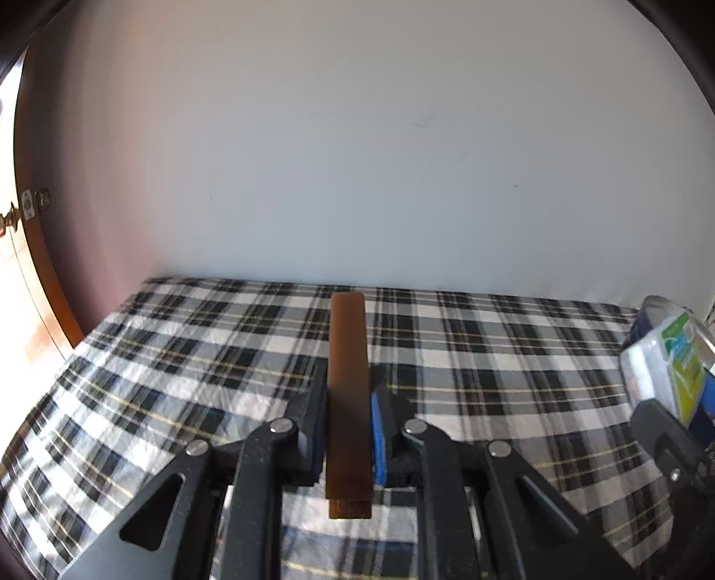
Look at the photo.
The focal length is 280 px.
From the viewpoint of this photo, the brown brush located at x=348, y=379 is 10 centimetres away.
For the checked tablecloth located at x=177, y=366 versus the point at x=508, y=412, the deeper object is the checked tablecloth located at x=177, y=366.
The camera's distance to the point at x=311, y=239 comes out to 31 centimetres.
The estimated depth of the point at x=156, y=368 from the camera is 20 centimetres.
The range from the camera to the point at x=312, y=358 is 22 centimetres.
Measured from the camera, the closer of the point at x=571, y=288 and the point at x=269, y=400 is the point at x=269, y=400.
From the viewpoint of this photo, the point at x=364, y=318 is 12 centimetres away.
